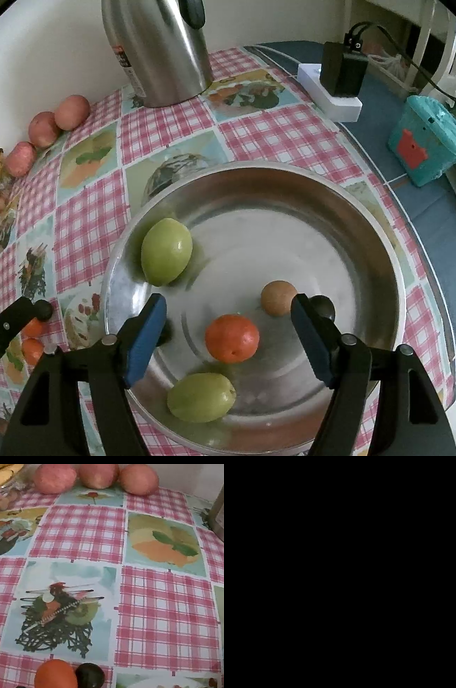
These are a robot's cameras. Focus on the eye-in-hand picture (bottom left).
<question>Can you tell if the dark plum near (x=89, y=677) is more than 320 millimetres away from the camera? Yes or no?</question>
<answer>No.</answer>
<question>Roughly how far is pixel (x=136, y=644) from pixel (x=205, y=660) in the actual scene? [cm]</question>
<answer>~8.1 centimetres.</answer>
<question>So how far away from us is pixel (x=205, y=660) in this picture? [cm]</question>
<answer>~18.1 centimetres.</answer>
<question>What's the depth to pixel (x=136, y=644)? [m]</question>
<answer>~0.186 metres.</answer>
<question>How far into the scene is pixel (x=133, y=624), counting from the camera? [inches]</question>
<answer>~7.8 inches.</answer>
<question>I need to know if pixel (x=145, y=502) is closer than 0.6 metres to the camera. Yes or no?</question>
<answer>Yes.</answer>
